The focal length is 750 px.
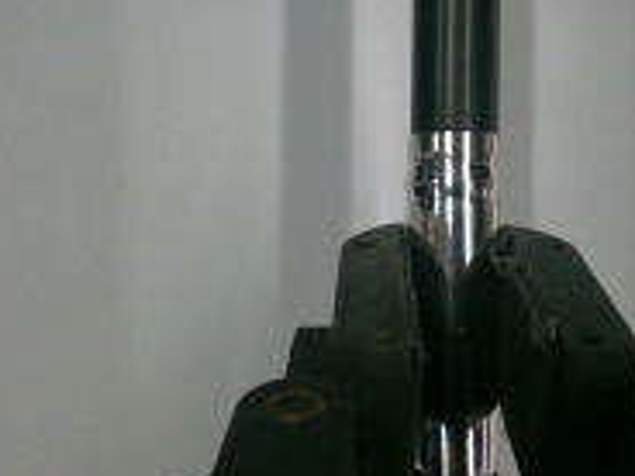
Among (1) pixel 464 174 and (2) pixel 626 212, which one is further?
(2) pixel 626 212

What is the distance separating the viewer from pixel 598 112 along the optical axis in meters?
0.145

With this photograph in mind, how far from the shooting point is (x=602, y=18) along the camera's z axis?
144 millimetres

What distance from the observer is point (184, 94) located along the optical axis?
5.90 inches

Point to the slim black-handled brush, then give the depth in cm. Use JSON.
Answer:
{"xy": [453, 22], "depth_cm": 8.2}

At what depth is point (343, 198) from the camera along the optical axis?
0.149 m

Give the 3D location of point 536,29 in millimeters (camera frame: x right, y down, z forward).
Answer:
(43, -41, 145)

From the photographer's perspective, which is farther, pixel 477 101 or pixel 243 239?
pixel 243 239

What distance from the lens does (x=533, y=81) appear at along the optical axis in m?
0.145

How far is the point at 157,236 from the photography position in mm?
152

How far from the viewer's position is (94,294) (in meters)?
0.153

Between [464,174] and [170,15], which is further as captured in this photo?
[170,15]

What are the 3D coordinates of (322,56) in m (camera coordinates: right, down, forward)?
(0.001, -0.035, 0.148)

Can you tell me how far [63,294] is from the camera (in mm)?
154

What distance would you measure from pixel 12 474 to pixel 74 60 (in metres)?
0.084

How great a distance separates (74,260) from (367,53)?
7.1 cm

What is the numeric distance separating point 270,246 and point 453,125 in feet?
0.241

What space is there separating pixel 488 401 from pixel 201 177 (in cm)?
8.3
